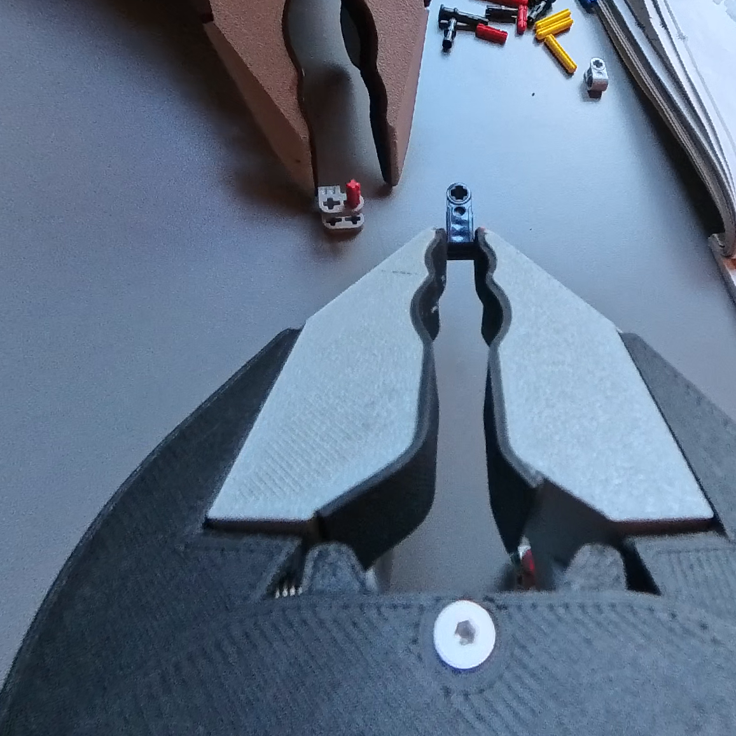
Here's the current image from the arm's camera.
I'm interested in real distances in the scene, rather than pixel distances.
What is the direct line distance between the point at (682, 97) and the point at (631, 34)? -> approx. 0.050 meters
I'd like to know which is nearer the camera: the point at (511, 258) or the point at (461, 474). -> the point at (511, 258)
What is the depth value of the point at (631, 34)? -> approx. 0.210 meters
Distance of the point at (682, 97) from the lens? -> approx. 0.190 meters
